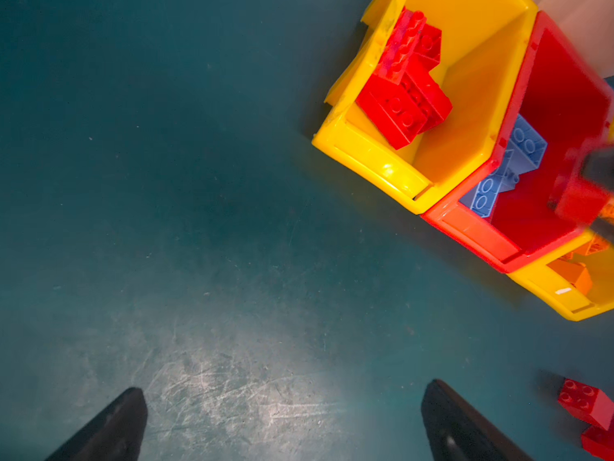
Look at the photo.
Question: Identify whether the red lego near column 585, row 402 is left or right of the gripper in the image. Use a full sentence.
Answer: With respect to the fingers, the red lego near column 585, row 402 is located on the right.

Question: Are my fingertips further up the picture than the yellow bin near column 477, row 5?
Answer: No.

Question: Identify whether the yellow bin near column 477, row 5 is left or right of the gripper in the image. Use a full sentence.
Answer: With respect to the fingers, the yellow bin near column 477, row 5 is located on the right.

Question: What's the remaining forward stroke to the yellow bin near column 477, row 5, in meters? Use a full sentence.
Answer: The gripper's remaining advance to be level with the yellow bin near column 477, row 5 is 0.229 m.

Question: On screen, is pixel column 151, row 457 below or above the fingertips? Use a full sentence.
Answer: Pixel column 151, row 457 appears below the fingertips in the photo.

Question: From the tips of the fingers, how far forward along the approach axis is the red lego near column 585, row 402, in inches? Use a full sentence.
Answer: The fingertips would draw even with the red lego near column 585, row 402 after a forward move of 5.4 in.

